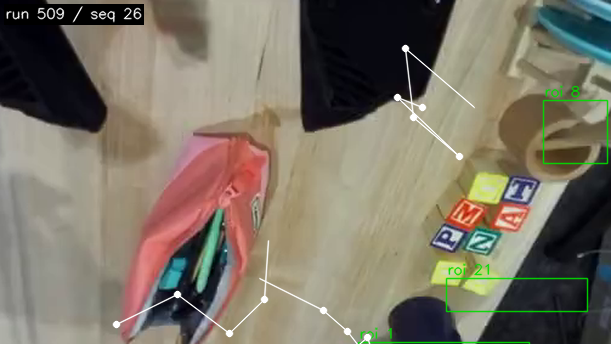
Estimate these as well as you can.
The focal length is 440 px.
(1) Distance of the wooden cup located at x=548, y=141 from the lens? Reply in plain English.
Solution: Depth: 0.361 m.
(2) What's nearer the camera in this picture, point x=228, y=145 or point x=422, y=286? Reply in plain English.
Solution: Point x=228, y=145, by the look of it.
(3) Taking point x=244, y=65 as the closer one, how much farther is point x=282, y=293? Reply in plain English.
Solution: by 0.135 m
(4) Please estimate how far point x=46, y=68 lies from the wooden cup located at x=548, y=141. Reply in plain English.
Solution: That's roughly 0.355 m.
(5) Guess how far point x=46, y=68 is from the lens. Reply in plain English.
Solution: It's 0.164 m away.
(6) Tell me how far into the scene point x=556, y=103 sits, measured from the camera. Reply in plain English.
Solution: The camera is 0.373 m from point x=556, y=103.
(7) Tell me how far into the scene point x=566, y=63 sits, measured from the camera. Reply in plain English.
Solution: Roughly 0.374 m from the viewpoint.
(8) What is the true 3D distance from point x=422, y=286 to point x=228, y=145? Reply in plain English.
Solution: Just about 0.280 m.
